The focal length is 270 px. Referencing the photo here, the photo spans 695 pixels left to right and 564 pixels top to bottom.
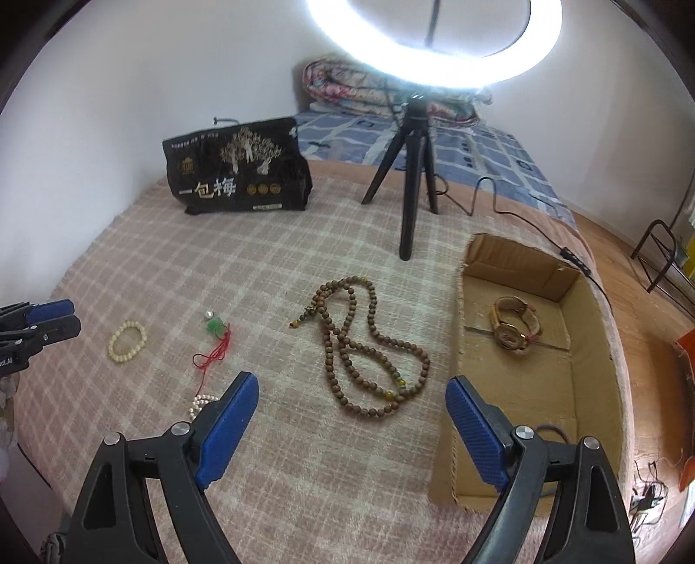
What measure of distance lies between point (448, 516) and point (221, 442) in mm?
186

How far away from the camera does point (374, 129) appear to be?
0.738 metres

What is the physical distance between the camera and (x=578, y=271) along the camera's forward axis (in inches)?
9.16

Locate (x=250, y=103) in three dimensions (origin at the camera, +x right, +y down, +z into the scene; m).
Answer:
(-0.332, -0.670, 0.671)

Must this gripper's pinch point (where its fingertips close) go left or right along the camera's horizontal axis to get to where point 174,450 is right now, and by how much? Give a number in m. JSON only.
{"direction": "left", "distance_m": 0.053}

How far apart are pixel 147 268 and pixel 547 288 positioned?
54.5 cm

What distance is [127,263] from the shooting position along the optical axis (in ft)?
1.027

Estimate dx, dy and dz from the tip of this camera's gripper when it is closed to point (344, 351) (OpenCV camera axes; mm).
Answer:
(-5, 8, 106)

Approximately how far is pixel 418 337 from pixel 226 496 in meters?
0.226

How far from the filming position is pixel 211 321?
0.839ft

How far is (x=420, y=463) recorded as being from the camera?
7.04 inches

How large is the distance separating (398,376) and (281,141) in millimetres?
320

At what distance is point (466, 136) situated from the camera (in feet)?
2.656

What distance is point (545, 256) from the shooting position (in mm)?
246

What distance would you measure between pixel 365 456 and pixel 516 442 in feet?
0.486

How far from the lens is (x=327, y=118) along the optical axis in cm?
83.4

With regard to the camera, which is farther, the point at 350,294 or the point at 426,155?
the point at 426,155

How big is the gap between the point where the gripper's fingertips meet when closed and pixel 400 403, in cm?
10.4

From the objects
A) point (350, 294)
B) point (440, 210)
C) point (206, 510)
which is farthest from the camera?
point (440, 210)

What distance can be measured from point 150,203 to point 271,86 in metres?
0.672

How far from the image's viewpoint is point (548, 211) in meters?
0.481

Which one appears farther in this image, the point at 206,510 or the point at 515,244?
the point at 515,244

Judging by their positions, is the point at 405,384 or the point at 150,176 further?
the point at 150,176

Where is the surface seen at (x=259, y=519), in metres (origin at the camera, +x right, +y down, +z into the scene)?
(-0.069, 0.167, 0.146)

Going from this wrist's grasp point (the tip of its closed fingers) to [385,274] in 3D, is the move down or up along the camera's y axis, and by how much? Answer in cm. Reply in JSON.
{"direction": "up", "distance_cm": 6.8}

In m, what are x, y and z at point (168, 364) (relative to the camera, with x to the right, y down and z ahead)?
(-0.185, 0.064, 0.223)

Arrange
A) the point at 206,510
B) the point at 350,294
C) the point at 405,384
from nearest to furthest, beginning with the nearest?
the point at 206,510, the point at 405,384, the point at 350,294
